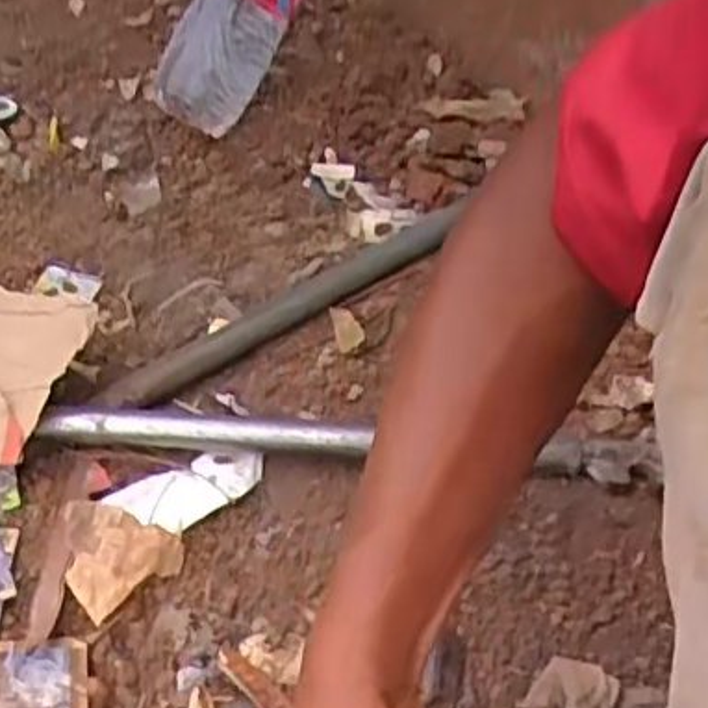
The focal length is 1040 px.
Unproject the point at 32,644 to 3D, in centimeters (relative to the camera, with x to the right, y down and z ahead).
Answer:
(-19.1, 17.3, 60.8)

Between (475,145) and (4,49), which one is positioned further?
(4,49)

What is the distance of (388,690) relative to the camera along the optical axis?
34.4 cm

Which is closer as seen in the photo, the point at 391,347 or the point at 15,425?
the point at 15,425

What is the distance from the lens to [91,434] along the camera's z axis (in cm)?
68.9

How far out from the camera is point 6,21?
1080mm

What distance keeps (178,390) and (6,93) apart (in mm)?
452

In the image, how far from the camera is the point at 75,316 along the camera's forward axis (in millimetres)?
710

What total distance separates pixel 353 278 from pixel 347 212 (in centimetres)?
8.6

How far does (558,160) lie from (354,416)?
1.285ft

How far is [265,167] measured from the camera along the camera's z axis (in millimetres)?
934

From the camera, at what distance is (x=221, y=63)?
94.0 cm

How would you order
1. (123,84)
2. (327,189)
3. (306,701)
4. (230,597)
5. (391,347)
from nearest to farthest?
(306,701)
(230,597)
(391,347)
(327,189)
(123,84)

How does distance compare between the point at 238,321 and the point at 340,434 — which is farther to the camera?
the point at 238,321

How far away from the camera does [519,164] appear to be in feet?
1.269

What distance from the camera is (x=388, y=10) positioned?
1058 millimetres

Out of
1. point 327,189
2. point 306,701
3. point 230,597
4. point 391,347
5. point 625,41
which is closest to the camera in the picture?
point 306,701

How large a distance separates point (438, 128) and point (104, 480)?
473 millimetres

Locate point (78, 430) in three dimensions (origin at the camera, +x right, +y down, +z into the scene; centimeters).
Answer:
(-18.4, 5.1, 68.8)

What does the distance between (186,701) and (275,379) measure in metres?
0.250

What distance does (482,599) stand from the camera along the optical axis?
2.042 ft

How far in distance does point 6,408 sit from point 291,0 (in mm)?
508

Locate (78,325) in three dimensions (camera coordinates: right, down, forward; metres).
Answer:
(-0.188, -0.020, 0.704)
